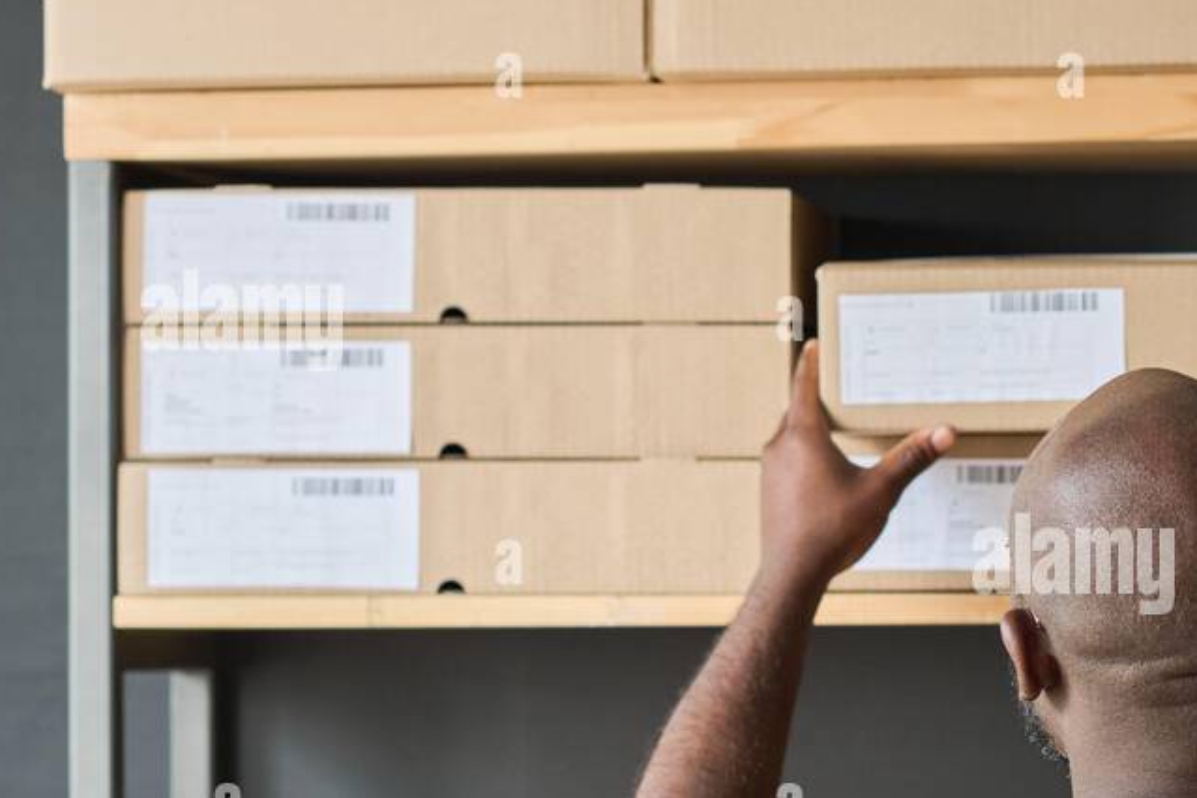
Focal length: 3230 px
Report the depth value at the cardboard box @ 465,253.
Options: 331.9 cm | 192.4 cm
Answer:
192.4 cm
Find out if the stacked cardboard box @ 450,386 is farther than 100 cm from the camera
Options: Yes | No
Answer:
Yes
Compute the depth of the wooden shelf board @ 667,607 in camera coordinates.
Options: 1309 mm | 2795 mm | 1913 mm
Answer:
1913 mm
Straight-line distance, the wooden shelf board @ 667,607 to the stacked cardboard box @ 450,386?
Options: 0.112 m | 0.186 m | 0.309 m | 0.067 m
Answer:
0.186 m
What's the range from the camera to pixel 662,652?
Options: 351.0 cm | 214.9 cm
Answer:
214.9 cm
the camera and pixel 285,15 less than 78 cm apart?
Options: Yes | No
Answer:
No
